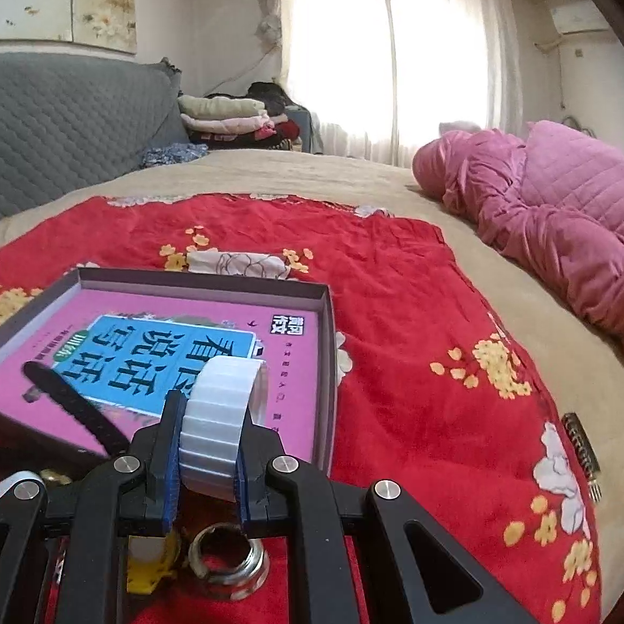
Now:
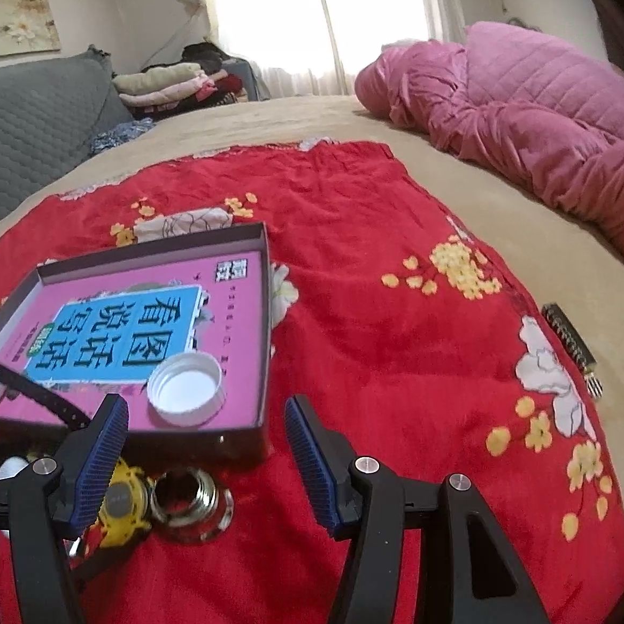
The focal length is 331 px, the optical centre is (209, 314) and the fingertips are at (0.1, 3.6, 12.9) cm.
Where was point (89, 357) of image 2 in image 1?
[127, 380]
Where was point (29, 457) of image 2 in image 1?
[44, 473]
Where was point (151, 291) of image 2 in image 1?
[201, 326]
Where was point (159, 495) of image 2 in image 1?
[201, 548]
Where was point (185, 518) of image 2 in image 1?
[229, 577]
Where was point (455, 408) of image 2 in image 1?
[481, 498]
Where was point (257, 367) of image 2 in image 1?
[312, 431]
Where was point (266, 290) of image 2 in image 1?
[330, 356]
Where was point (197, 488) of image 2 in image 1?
[249, 549]
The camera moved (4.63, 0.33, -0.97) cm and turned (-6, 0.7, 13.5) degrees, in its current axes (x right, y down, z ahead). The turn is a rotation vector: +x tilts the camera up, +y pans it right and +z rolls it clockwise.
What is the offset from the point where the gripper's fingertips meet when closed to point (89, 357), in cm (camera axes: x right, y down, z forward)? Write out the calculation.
Match in image 1: (127, 380)
Lens distortion: too large to triangulate
Depth ≈ 27.4 cm
Right of the camera ≈ -10.5 cm
Down from the camera ≈ 3.7 cm
Offset = (right, down, depth) - fingertips = (-10.5, 3.7, 27.4) - (0.1, 3.6, 12.9) = (-10.6, 0.1, 14.5) cm
Between the fingers? no
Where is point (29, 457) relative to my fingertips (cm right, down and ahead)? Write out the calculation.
Match in image 1: (44, 473)
Lens distortion: too large to triangulate
Depth ≈ 19.8 cm
Right of the camera ≈ -13.0 cm
Down from the camera ≈ 10.4 cm
Offset = (right, down, depth) - fingertips = (-13.0, 10.4, 19.8) - (0.1, 3.6, 12.9) = (-13.1, 6.8, 6.9) cm
Between the fingers? no
